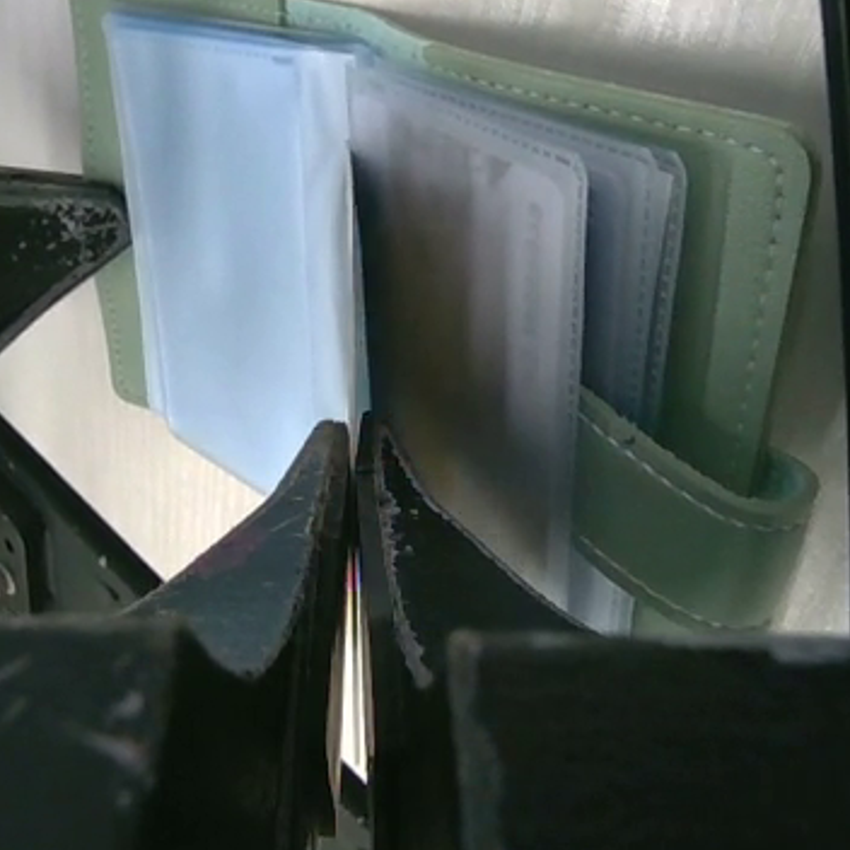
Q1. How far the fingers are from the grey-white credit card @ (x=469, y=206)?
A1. 1.6 in.

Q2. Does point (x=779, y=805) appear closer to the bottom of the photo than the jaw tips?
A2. Yes.

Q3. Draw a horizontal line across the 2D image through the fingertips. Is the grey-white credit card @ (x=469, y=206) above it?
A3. Yes.

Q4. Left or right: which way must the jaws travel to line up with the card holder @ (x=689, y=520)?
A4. Right.

